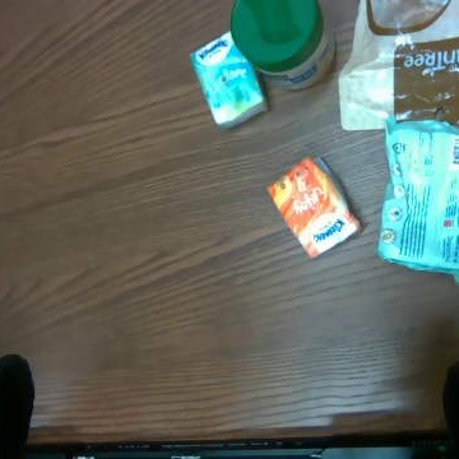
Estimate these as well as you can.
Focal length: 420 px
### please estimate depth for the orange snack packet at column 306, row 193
Approximately 35 centimeters.

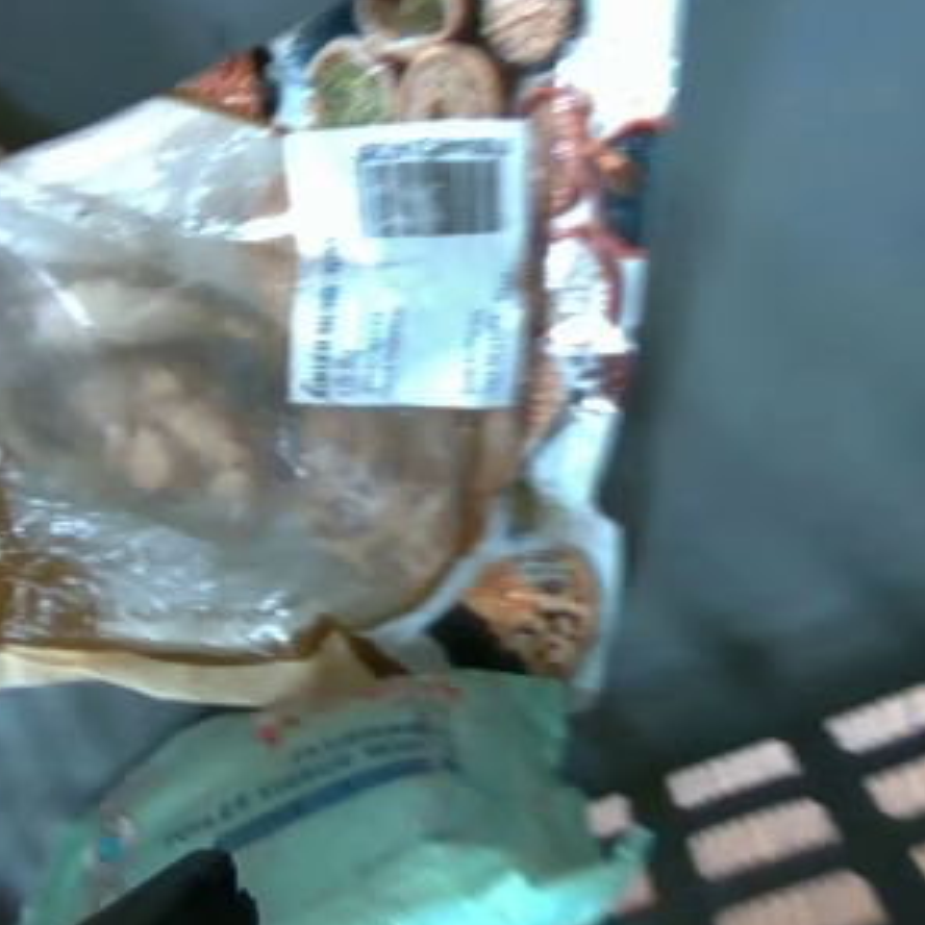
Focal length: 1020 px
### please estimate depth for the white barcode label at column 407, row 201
Approximately 16 centimeters.

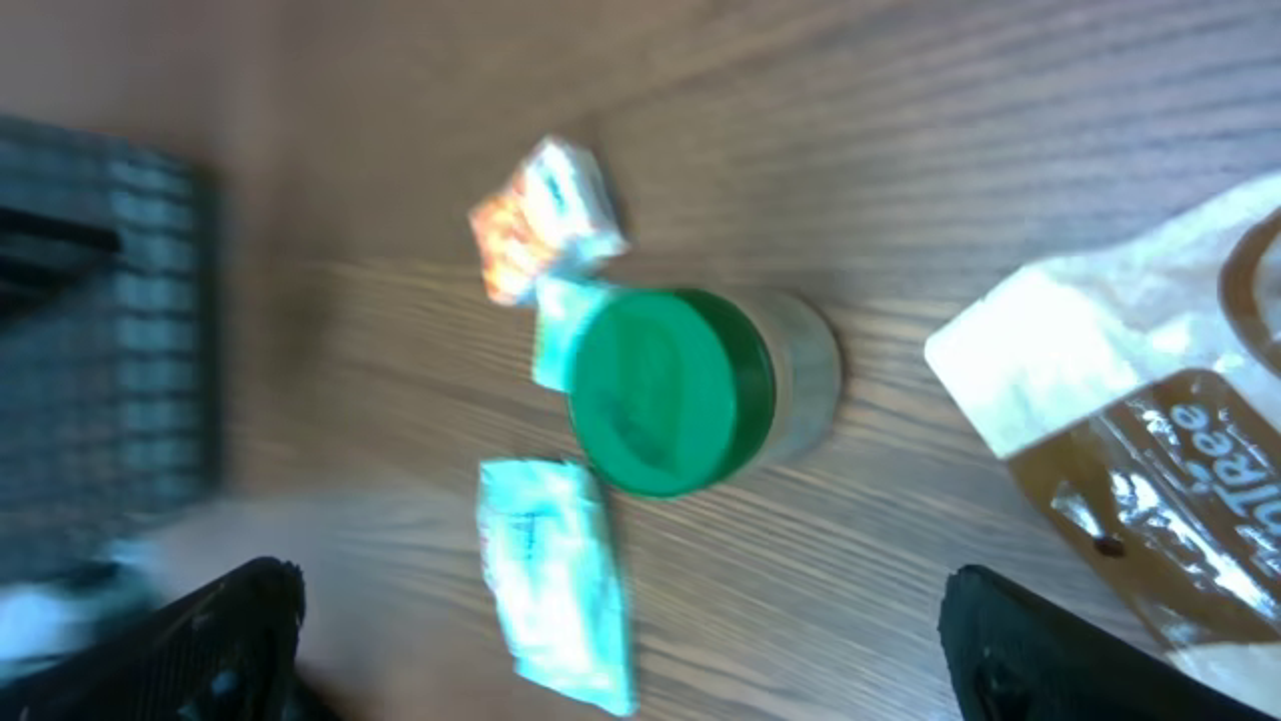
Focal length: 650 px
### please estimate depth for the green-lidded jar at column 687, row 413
Approximately 19 centimeters.

